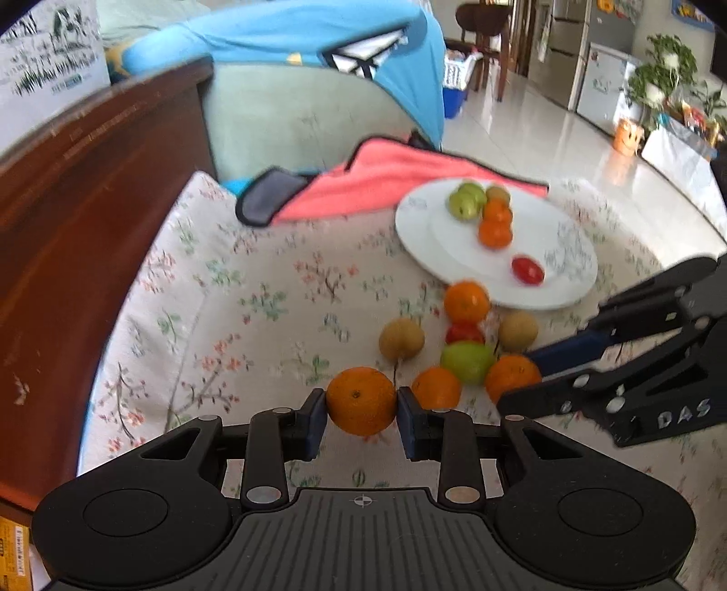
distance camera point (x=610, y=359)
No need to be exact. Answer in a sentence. I'd estimate 22 centimeters.
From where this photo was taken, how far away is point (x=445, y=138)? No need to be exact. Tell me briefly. 137 centimeters.
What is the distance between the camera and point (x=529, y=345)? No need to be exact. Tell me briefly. 22 centimeters from the camera.
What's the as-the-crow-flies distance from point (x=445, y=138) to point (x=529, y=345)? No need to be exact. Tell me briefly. Just about 144 centimeters.
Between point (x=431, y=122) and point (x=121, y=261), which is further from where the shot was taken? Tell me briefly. point (x=431, y=122)
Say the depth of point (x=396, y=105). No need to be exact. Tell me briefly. Maybe 36 centimeters.
